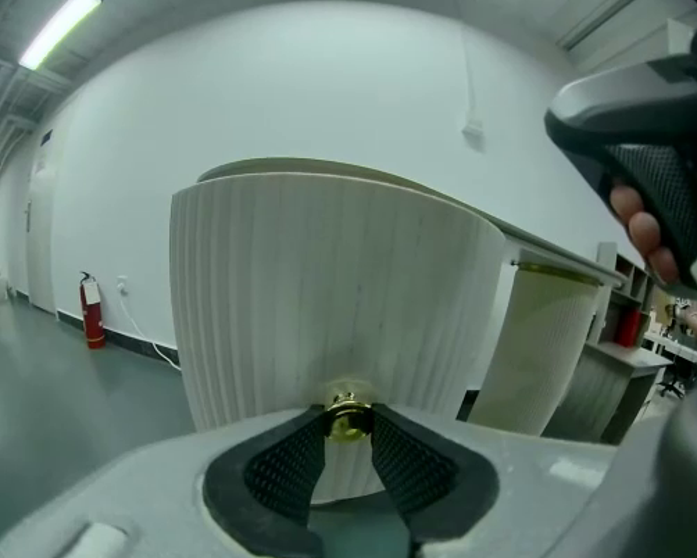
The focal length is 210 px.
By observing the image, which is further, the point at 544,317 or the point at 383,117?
the point at 383,117

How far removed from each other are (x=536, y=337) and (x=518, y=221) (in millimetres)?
607

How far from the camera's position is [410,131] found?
0.79 meters

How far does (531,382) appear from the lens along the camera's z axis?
0.46m

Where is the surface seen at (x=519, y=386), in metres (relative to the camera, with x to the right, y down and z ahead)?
(0.550, 0.330, 0.495)

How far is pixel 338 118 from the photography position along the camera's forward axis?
2.585 ft

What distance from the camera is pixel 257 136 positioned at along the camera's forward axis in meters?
0.80

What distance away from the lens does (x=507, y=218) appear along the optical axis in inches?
32.12

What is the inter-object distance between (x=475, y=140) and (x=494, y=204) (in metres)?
0.30

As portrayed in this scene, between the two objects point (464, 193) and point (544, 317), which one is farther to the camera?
point (464, 193)

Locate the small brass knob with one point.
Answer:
(349, 419)

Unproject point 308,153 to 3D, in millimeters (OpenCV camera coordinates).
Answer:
(-163, -523, 808)

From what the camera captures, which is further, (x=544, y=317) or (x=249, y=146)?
(x=249, y=146)

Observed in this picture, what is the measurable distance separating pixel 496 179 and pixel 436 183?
12.01 inches

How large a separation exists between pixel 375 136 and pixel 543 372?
1.04 metres

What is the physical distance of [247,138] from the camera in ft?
2.62

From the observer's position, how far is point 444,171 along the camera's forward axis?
31.63 inches

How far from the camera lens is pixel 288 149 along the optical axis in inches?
31.78
